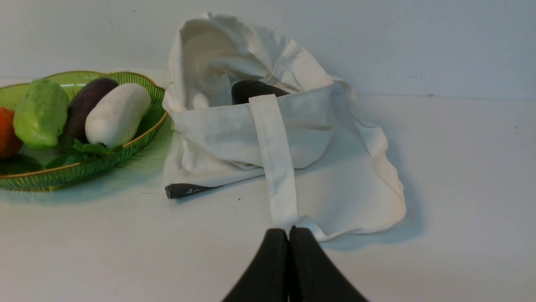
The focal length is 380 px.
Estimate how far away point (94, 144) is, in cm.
38.6
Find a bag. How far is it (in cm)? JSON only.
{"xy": [259, 125], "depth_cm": 32.7}
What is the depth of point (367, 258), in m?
0.306
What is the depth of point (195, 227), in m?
0.329
